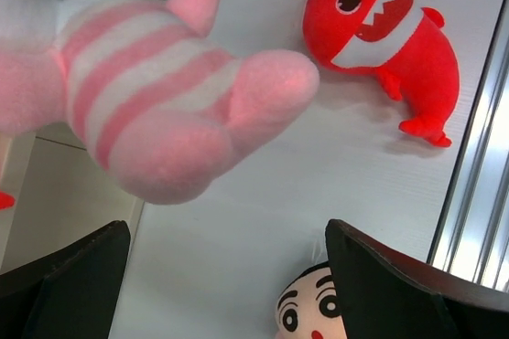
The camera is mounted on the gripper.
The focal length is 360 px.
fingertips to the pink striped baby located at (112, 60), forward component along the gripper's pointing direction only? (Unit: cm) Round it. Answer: 4cm
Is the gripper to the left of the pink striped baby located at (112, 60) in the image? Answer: No
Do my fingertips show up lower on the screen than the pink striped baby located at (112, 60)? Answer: Yes
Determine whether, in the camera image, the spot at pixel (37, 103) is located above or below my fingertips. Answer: Above
